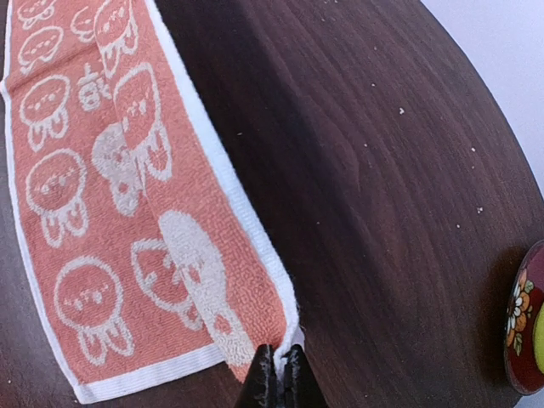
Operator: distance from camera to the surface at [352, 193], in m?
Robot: The camera is 0.192 metres from the surface at [352, 193].
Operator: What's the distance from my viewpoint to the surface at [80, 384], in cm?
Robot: Looks like 12.9 centimetres.
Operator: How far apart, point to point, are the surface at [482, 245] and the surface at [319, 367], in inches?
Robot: That's roughly 6.8 inches.
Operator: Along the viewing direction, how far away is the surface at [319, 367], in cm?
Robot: About 16.1 centimetres.
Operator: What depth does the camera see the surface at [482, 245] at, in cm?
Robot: Somewhere near 20.4 centimetres.
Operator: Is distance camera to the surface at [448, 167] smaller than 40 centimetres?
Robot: Yes
